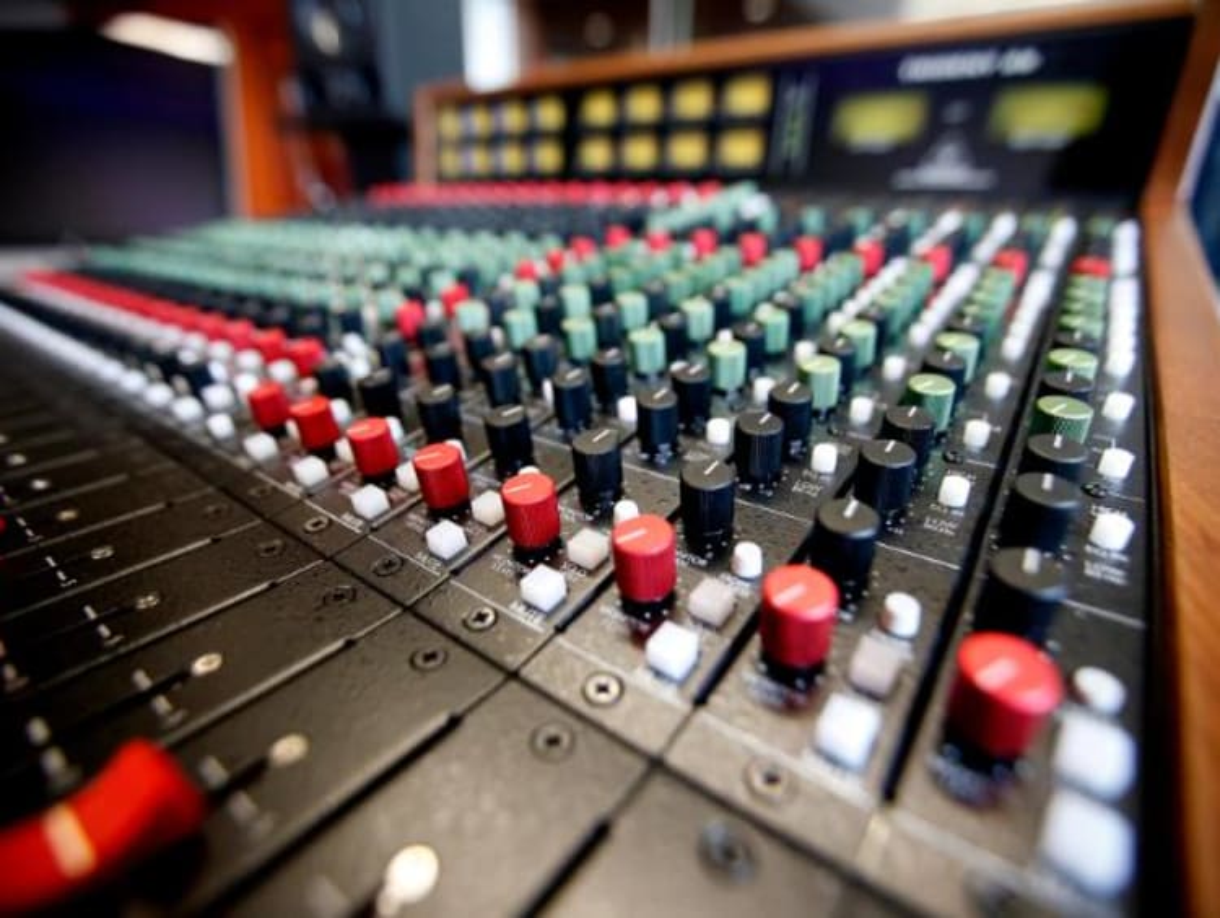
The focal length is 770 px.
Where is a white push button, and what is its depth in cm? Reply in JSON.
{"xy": [846, 731], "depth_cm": 10.4}
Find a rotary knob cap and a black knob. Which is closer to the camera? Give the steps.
Rotary knob cap: pixel (1002, 694), depth ≈ 10.0 cm
Black knob: pixel (845, 542), depth ≈ 12.4 cm
Depths: 10.0 < 12.4
Closer: rotary knob cap
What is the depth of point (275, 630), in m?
0.135
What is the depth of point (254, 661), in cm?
12.9
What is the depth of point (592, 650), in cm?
12.6
